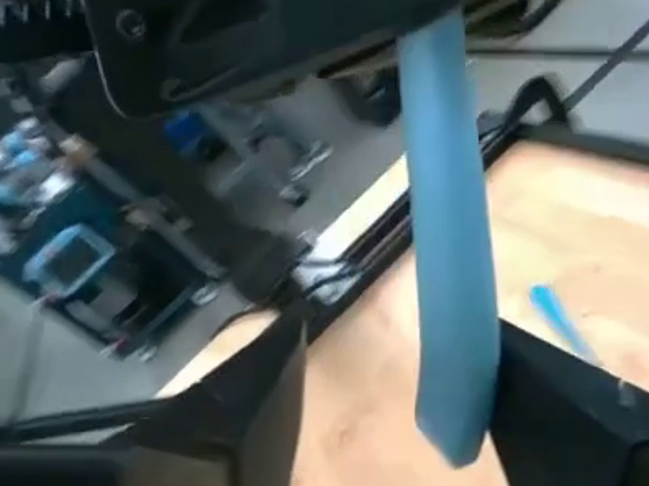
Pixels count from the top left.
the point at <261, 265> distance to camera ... 0.6 m
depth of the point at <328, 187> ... 3.0 m
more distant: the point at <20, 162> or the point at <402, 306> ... the point at <20, 162>
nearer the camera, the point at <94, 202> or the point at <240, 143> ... the point at <94, 202>
